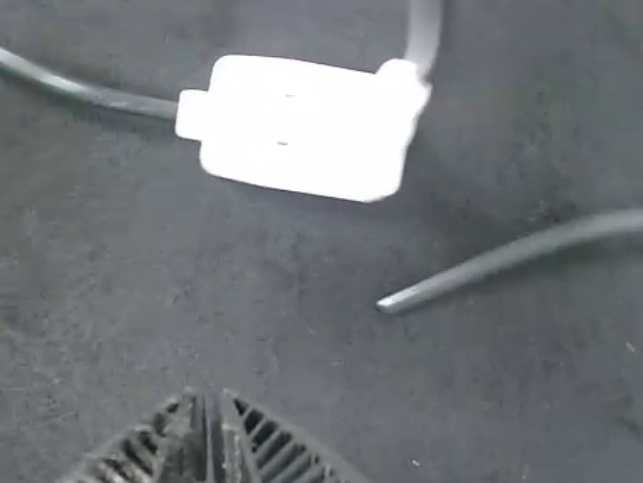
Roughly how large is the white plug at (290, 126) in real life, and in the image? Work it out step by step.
Physical size ~ 6.5 cm
Edges: (176, 124), (413, 130)
Size in pixels = sqrt((413 - 176)**2 + (130 - 124)**2) = 237 px
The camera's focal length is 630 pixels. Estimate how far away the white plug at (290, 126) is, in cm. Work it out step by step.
Depth = focal length * physical size / size in pixels = 630 * 6.5 / 237 = 17.3 cm
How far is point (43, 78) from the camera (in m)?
0.171
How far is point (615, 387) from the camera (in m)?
0.190
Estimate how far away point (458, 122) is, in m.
0.181
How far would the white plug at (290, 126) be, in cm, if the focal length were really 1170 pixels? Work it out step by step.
Depth = focal length * physical size / size in pixels = 1170 * 6.5 / 237 = 32.1 cm
